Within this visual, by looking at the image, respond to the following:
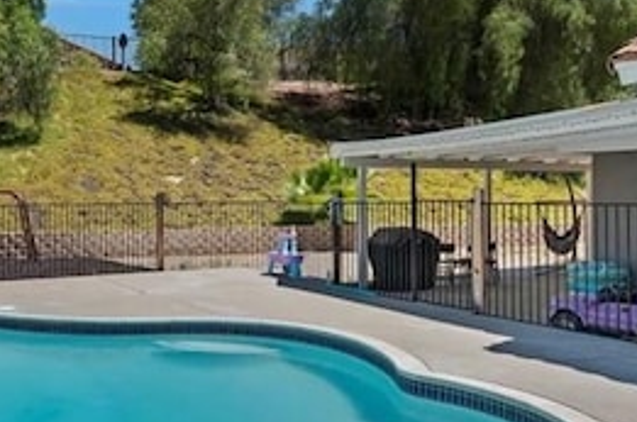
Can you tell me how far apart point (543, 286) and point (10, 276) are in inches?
355

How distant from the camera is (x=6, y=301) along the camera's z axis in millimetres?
12513

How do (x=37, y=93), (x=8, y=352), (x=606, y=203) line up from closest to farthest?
(x=8, y=352) → (x=606, y=203) → (x=37, y=93)

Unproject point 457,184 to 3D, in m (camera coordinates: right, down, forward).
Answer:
(4.31, -0.86, 29.69)

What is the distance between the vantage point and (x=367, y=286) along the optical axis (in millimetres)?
14618

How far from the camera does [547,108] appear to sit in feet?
109

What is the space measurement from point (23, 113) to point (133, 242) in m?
8.50

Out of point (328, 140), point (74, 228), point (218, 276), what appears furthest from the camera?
point (328, 140)

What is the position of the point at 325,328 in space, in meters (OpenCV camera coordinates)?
(0.06, 1.36, 10.64)

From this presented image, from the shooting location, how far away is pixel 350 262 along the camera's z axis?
62.2 ft

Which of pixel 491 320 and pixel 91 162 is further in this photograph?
pixel 91 162

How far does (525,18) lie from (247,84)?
387 inches

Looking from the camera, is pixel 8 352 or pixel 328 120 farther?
pixel 328 120

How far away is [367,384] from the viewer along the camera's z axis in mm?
9045

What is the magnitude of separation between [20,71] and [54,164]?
9.31 ft

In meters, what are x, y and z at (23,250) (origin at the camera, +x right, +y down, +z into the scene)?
(-6.02, 0.80, 17.78)

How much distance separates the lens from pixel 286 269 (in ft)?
52.6

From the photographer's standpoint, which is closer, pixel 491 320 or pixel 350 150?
pixel 491 320

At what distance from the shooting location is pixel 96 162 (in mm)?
25540

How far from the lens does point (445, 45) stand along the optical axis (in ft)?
108

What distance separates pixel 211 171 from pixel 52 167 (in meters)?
4.90

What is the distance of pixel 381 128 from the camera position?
3429cm

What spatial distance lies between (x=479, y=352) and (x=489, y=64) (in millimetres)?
24850
